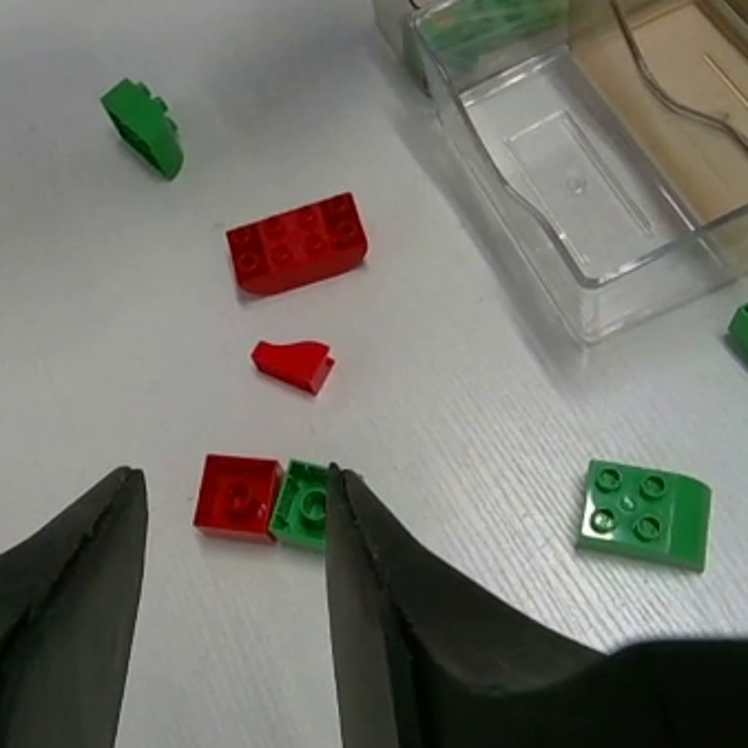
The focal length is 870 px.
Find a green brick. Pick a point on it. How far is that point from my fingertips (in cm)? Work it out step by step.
Where the fingertips would meet: pixel (233, 490), depth ~ 14.9 cm
Green brick: pixel (647, 514), depth ~ 32.2 cm
Forward = object depth - fingertip depth = 32.2 - 14.9 = 17.3 cm
Right of the fingertips ~ 14.7 cm
Down from the fingertips ~ 2.9 cm
Straight-line distance = sqrt(forward**2 + right**2 + down**2) = sqrt(17.3**2 + 14.7**2 + 2.9**2) = 22.9 cm
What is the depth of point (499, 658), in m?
0.073
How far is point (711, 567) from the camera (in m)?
0.330
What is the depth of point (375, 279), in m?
0.413
